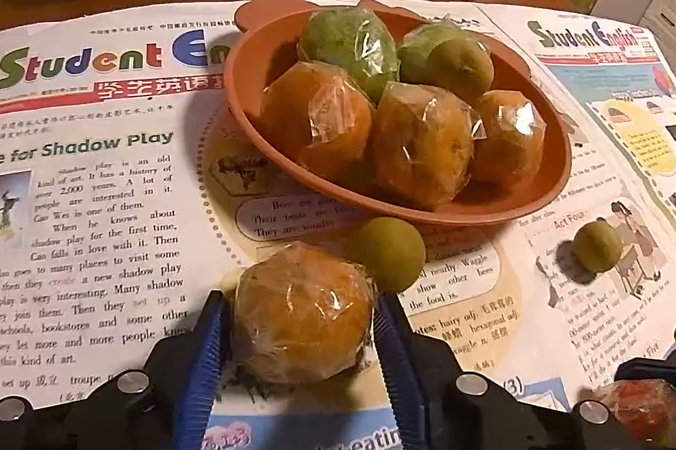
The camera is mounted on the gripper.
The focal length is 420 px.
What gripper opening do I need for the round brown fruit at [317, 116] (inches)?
around 1.6 in

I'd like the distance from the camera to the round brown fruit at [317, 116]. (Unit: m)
around 0.135 m

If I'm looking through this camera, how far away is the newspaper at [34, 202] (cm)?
around 13.9 cm

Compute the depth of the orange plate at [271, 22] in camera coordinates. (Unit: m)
around 0.185 m

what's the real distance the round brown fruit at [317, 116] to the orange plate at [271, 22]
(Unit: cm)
around 7.7 cm

